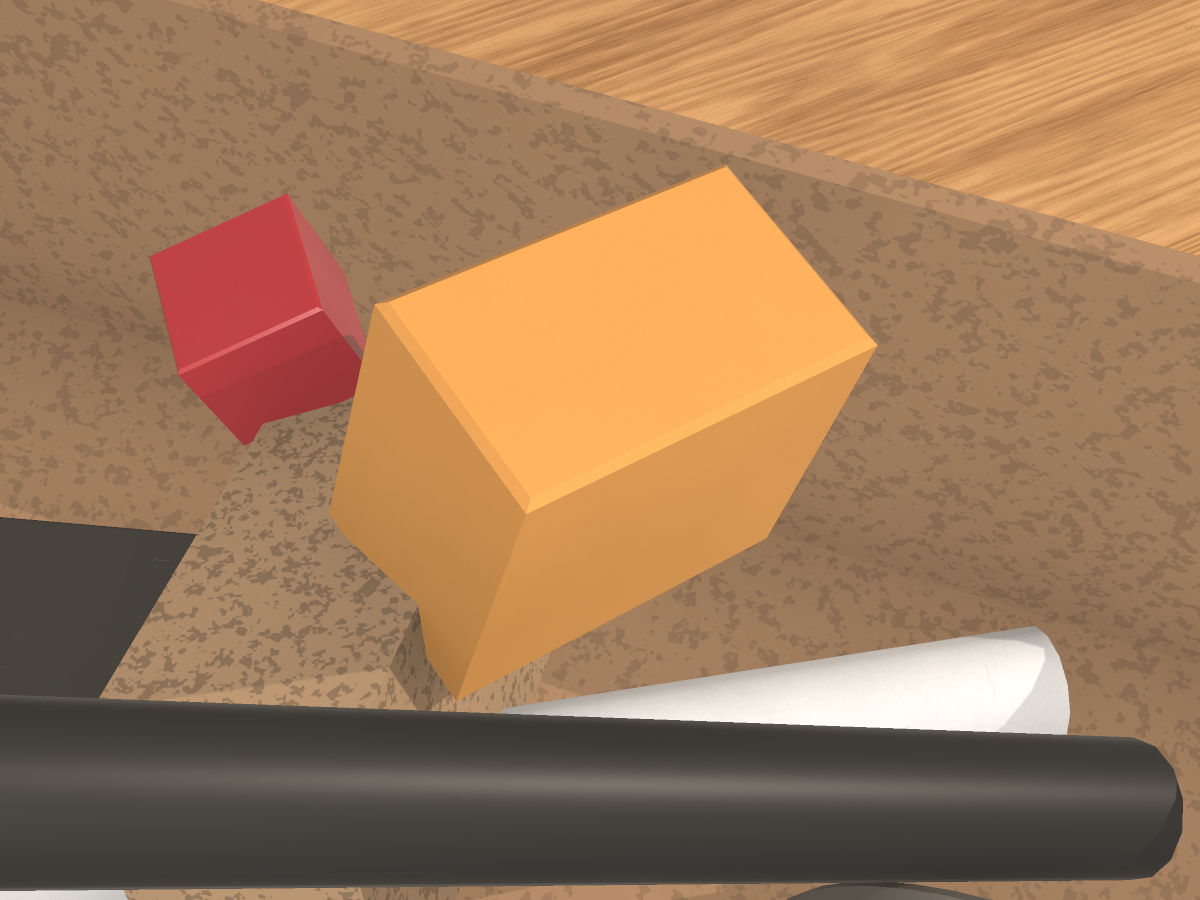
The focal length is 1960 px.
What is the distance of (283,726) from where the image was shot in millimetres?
264

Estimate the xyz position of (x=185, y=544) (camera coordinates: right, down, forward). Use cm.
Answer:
(-8.2, 1.9, 38.9)

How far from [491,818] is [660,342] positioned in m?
0.074

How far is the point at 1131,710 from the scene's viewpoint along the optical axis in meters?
0.420

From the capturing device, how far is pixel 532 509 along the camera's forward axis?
271 mm

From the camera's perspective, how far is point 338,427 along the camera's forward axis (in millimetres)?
352

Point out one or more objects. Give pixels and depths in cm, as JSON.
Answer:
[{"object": "block", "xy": [589, 420], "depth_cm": 28.0}]

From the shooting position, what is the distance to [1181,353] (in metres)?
0.351

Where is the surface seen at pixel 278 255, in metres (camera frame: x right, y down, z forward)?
(-0.056, -0.034, 0.342)

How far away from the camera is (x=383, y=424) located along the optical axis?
29.9cm

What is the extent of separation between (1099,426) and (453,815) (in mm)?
165

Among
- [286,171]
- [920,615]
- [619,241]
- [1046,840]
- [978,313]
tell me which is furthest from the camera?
[920,615]

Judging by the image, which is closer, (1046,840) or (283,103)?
(1046,840)

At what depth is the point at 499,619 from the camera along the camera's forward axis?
0.980 feet

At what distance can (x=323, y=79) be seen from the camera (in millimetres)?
373

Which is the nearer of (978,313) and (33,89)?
(978,313)

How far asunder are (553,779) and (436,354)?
63mm

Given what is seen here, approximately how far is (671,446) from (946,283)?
0.096 metres
